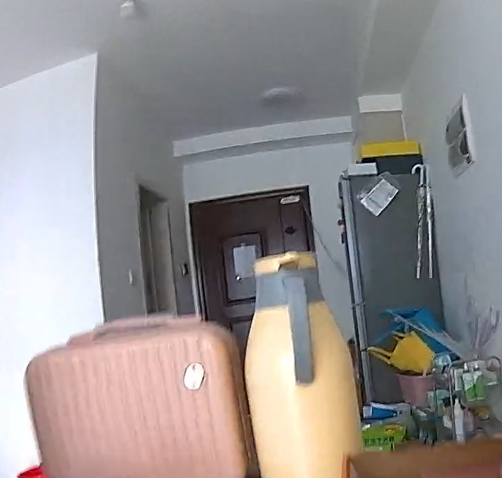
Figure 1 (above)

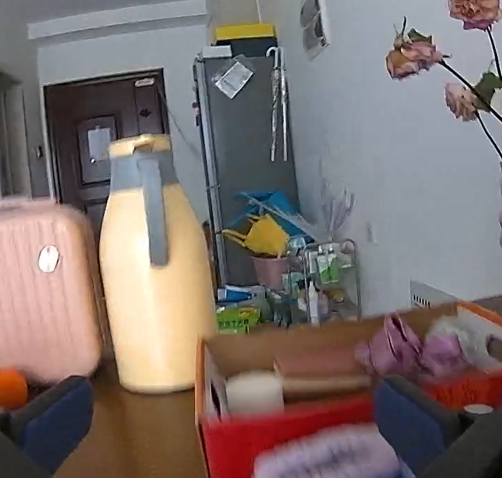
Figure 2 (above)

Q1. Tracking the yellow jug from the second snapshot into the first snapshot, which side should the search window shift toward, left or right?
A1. Right.

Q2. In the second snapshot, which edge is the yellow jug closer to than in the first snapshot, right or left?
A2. Left.

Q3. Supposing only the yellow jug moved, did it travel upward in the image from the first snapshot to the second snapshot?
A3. Yes.

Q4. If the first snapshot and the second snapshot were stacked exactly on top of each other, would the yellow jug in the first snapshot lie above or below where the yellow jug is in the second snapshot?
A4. Below.

